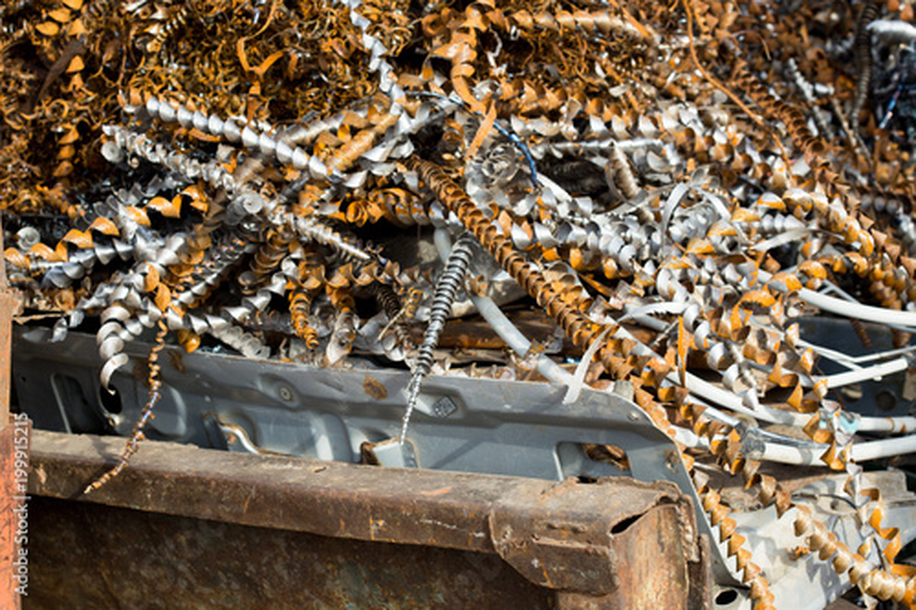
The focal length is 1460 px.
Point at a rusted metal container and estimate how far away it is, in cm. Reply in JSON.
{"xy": [345, 535], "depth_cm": 220.7}
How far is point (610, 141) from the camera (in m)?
2.721
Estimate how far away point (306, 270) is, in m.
2.626
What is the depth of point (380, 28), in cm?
266.6
